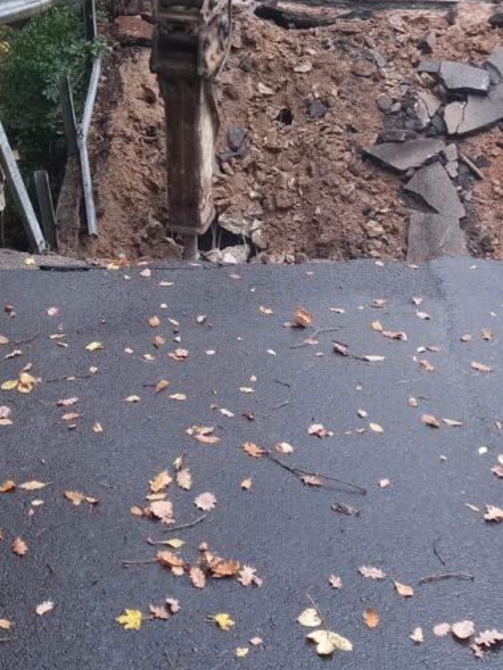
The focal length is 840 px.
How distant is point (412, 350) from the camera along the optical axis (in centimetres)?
451

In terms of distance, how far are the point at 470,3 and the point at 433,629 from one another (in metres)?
10.4

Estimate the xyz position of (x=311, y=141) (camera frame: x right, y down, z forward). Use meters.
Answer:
(0.73, -2.36, 9.99)

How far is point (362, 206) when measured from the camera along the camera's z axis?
938 cm

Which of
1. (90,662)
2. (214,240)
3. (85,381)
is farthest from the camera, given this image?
(214,240)

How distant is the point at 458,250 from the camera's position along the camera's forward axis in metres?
8.69

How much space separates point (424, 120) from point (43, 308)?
6.75 metres

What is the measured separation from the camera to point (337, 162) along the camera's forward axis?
974cm

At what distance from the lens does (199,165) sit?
6995 mm

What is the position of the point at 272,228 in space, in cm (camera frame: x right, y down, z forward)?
(24, -123, 953)

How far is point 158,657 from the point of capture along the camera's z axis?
2.73 m

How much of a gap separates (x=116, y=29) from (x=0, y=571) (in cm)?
868

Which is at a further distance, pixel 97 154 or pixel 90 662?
pixel 97 154

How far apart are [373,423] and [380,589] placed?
0.97 metres

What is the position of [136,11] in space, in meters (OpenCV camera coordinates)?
(-1.51, -4.22, 10.40)

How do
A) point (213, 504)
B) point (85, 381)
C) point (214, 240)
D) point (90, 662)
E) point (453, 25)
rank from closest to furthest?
point (90, 662) → point (213, 504) → point (85, 381) → point (214, 240) → point (453, 25)

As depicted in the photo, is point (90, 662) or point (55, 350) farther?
point (55, 350)

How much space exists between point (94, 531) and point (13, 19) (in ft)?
16.4

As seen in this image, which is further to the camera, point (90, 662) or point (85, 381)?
point (85, 381)

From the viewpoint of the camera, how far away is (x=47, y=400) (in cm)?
382

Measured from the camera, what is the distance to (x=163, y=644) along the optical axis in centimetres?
278

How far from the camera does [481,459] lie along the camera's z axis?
3.75 meters

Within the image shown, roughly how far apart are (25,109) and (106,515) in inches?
307
